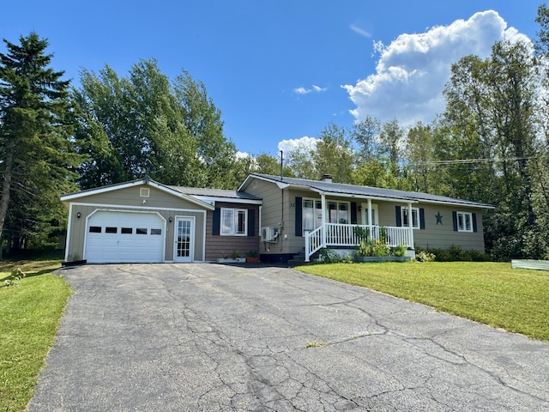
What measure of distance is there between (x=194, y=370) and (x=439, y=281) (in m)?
6.95

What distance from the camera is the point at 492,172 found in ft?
82.3

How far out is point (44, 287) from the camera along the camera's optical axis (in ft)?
26.7

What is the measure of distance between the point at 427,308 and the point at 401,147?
32518 mm

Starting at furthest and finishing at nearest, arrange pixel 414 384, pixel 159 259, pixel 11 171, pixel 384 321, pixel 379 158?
pixel 379 158 > pixel 11 171 > pixel 159 259 > pixel 384 321 > pixel 414 384

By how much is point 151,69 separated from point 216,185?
12.0m

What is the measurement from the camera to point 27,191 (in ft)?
67.0

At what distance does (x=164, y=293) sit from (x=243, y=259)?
869 centimetres

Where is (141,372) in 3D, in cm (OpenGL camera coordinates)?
(-131, -163, -353)

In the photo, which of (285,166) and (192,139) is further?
(285,166)

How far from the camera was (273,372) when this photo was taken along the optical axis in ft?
11.5

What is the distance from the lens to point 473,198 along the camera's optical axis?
87.2ft

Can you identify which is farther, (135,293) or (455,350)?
(135,293)

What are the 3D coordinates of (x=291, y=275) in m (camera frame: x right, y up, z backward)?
(0.48, -2.01, -10.34)

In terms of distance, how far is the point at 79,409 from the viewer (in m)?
2.80

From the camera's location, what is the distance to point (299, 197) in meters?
15.4

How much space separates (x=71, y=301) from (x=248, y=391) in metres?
5.00

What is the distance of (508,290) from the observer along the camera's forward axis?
750cm

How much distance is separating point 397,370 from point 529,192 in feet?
75.7

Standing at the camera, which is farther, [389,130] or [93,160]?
[389,130]

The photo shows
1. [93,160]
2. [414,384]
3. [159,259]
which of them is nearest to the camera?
[414,384]

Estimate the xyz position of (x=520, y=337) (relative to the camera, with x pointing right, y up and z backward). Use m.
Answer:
(3.26, -1.75, -4.76)

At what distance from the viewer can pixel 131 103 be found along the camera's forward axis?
30.7m
